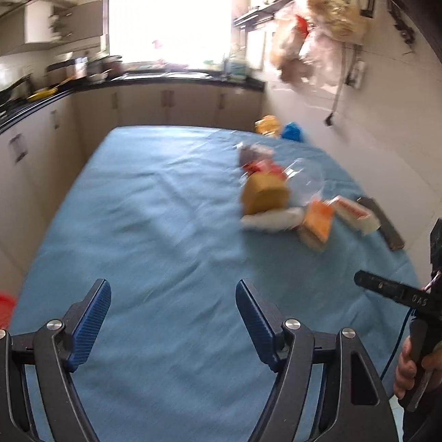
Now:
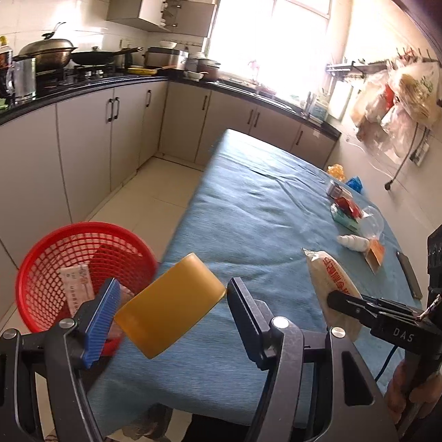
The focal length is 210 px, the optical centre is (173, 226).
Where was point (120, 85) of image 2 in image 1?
[19, 120]
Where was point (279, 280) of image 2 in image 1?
[124, 334]
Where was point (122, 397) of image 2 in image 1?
out of view
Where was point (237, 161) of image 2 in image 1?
[105, 172]
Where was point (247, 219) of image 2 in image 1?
[89, 259]
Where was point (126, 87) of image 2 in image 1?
[26, 119]
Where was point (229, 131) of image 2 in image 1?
[113, 133]
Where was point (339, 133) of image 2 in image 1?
[263, 83]
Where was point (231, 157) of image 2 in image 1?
[99, 169]
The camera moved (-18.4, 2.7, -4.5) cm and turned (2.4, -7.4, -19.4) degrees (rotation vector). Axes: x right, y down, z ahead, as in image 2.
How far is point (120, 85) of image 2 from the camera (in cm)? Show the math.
Match in image 1: (19, 120)
Lens distortion: too large to triangulate
Depth ≈ 88.6 cm
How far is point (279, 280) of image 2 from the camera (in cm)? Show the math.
Match in image 1: (124, 334)
Lens distortion: too large to triangulate
Depth ≈ 22.3 cm
